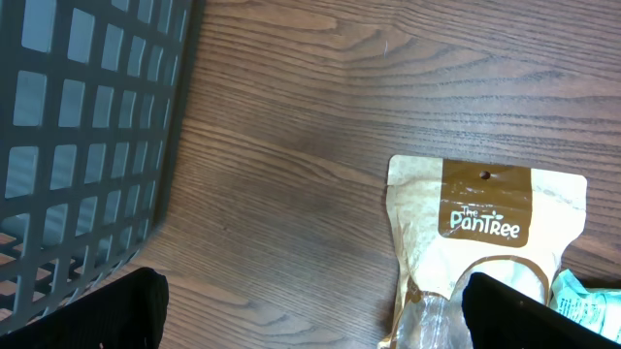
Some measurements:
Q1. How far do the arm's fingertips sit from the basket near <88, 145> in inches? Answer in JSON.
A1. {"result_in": 6.8}

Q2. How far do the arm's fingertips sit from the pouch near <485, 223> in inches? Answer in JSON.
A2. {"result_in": 8.1}

